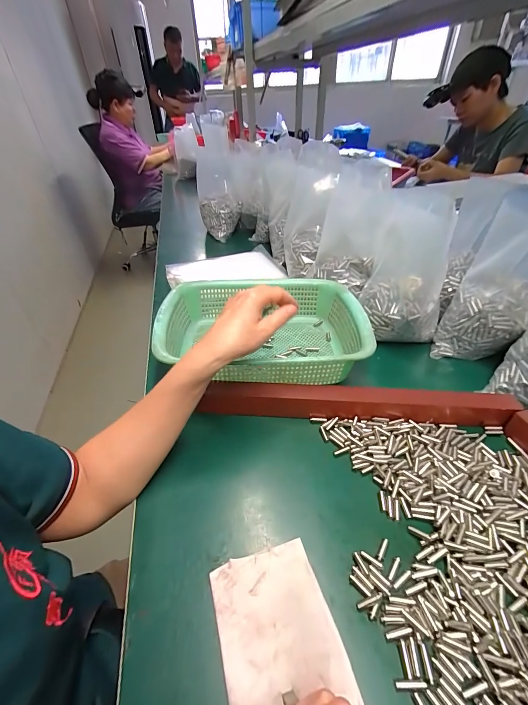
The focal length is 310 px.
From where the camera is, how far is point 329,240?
60.3 cm

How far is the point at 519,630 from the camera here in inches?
9.18

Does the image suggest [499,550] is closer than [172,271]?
Yes

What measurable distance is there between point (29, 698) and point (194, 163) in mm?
1686

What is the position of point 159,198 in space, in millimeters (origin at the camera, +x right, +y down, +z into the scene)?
(-676, -995, 2008)

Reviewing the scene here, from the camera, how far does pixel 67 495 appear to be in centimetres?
28.1

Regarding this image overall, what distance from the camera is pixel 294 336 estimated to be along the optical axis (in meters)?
0.54

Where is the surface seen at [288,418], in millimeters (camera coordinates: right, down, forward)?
(32, 87, 410)

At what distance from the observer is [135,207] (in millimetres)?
2090

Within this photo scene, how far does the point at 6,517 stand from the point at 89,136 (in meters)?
2.25

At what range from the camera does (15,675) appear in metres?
0.16

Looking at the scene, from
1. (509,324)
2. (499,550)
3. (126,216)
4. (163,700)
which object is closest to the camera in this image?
(163,700)

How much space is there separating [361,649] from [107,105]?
2.40 m

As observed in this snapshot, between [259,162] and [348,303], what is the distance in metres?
0.55

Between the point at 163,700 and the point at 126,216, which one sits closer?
the point at 163,700

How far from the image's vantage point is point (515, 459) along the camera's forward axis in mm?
351

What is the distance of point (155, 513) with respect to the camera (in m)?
0.32

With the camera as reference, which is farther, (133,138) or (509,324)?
(133,138)

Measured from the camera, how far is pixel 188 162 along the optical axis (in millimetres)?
1463

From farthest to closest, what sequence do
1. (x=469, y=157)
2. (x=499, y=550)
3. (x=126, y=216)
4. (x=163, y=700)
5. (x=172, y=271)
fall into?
(x=126, y=216)
(x=469, y=157)
(x=172, y=271)
(x=499, y=550)
(x=163, y=700)

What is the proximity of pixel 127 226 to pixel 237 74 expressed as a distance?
1314 mm

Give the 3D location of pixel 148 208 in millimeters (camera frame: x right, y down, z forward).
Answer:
(-777, -974, 2098)

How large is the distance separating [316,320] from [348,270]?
0.345 ft
